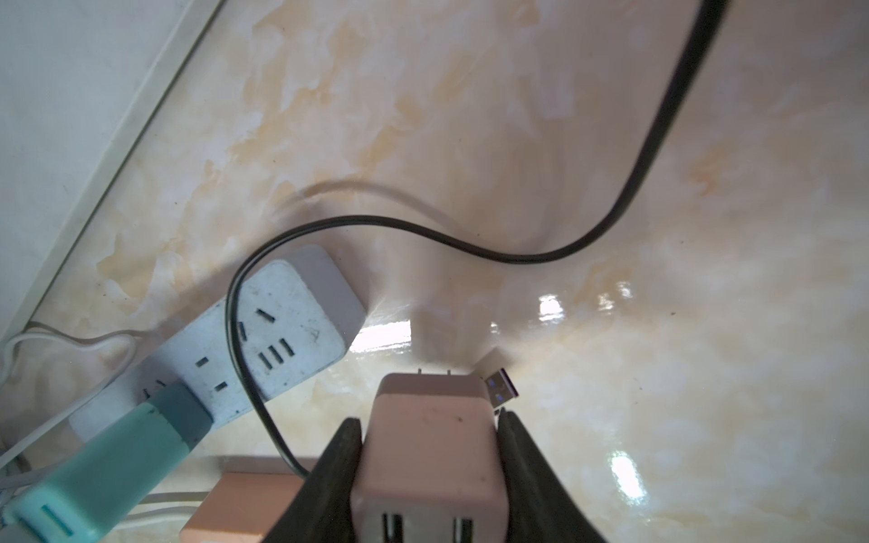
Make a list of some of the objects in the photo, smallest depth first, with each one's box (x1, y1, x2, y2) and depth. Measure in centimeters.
1. teal charger: [3, 382, 212, 543]; 10.0 cm
2. white power strip: [70, 245, 366, 441]; 12.0 cm
3. orange box: [180, 473, 303, 543]; 16.9 cm
4. white cable: [115, 506, 197, 529]; 20.6 cm

